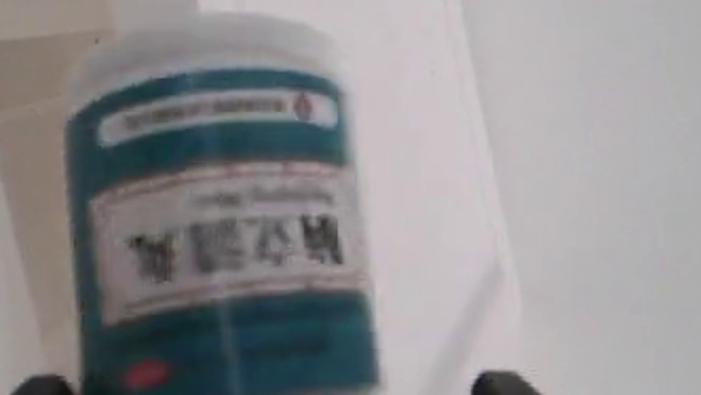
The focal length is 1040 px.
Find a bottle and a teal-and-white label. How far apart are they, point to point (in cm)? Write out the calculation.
Bottle: at (226, 353), depth ≈ 10.9 cm
Teal-and-white label: at (222, 233), depth ≈ 11.1 cm
Gap across the image ≈ 1.2 cm
Depth gap = 11.1 - 10.9 = 0.2 cm
Straight-line distance = sqrt(gap across the image^2 + depth gap^2) = sqrt(1.2^2 + 0.2^2) = 1.2 cm
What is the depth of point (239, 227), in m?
0.111
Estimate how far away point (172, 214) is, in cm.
11.1
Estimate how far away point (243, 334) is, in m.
0.109
